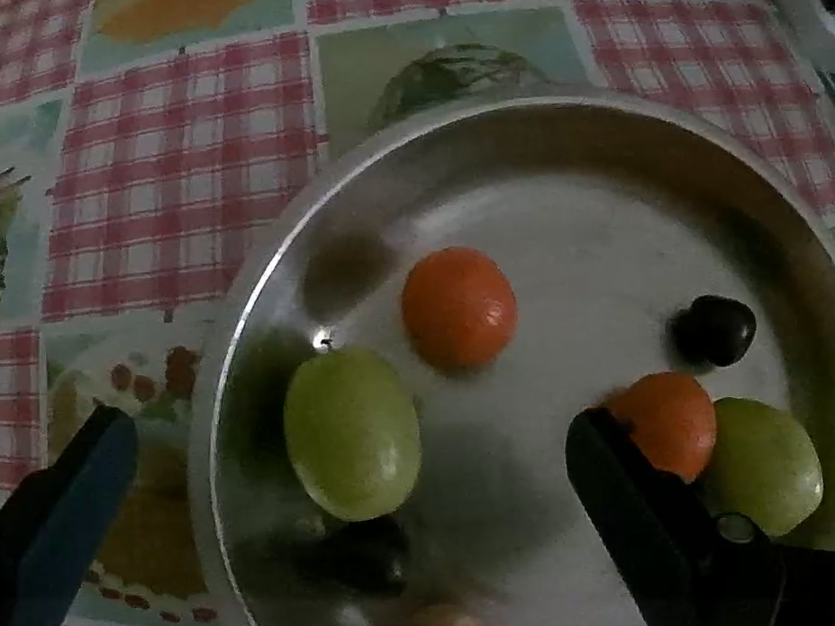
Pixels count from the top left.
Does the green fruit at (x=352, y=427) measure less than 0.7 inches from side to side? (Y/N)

N.

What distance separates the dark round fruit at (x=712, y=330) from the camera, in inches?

About 6.1 inches.

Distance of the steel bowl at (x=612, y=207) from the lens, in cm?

About 18.7 centimeters.

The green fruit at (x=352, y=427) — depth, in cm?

About 14.4 centimeters.

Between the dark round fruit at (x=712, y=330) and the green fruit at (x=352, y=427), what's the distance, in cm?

About 12.3 centimeters.

